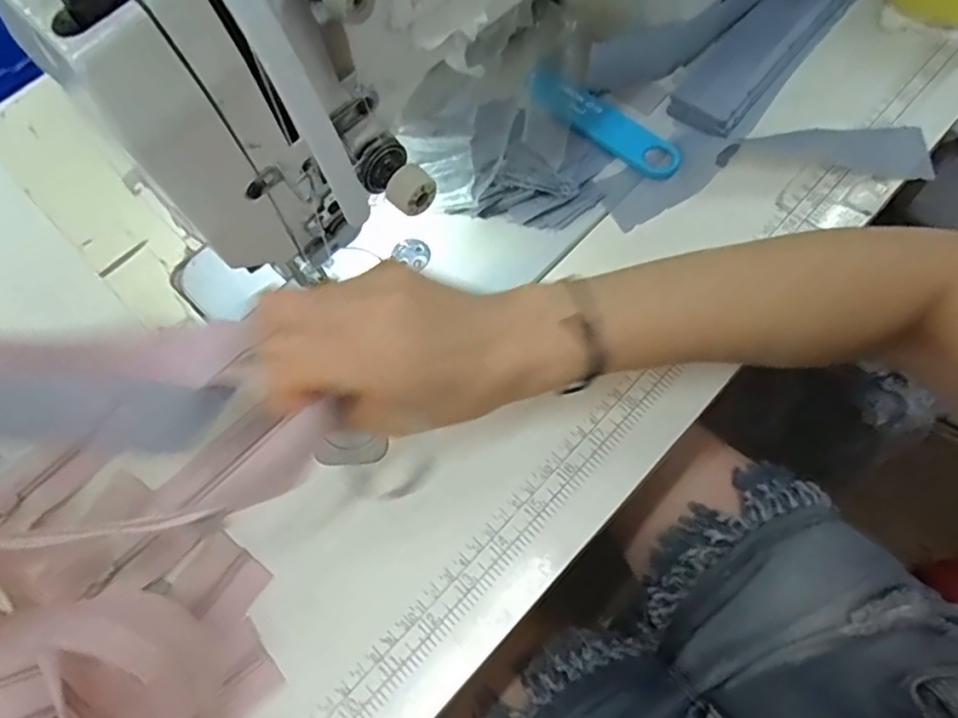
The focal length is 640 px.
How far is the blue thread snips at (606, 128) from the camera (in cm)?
42.5
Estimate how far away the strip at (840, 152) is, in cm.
40.4
